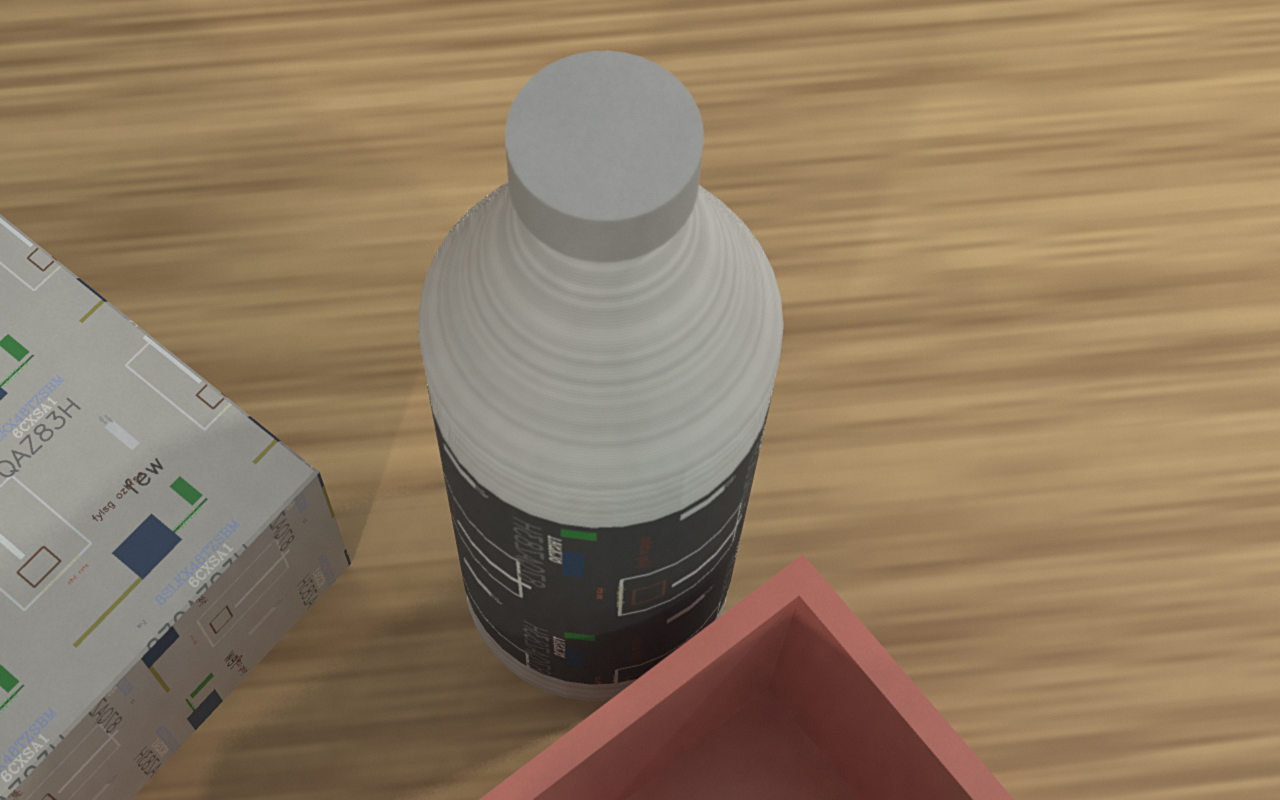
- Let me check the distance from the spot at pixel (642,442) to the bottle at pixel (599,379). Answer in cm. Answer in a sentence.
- Taking depth into account, the spot at pixel (642,442) and the bottle at pixel (599,379) are 1.6 cm apart.
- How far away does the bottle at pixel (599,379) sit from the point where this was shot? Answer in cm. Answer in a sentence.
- The bottle at pixel (599,379) lies at roughly 31.2 cm from the camera.
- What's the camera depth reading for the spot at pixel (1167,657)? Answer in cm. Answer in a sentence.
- Looking through the camera, the spot at pixel (1167,657) is about 46.5 cm away.
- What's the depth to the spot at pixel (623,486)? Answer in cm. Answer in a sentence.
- The spot at pixel (623,486) lies at roughly 32.7 cm from the camera.
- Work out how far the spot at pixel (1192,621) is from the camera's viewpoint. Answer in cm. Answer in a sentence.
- The spot at pixel (1192,621) sits 46.9 cm from the camera.
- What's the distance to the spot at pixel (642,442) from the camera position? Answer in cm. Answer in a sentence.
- Judging by eye, the spot at pixel (642,442) is 32.2 cm from the camera.
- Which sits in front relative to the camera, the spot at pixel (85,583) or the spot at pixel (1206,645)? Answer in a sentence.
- Looking at the spot at pixel (85,583) and the spot at pixel (1206,645), what sits nearer the lens is the spot at pixel (85,583).
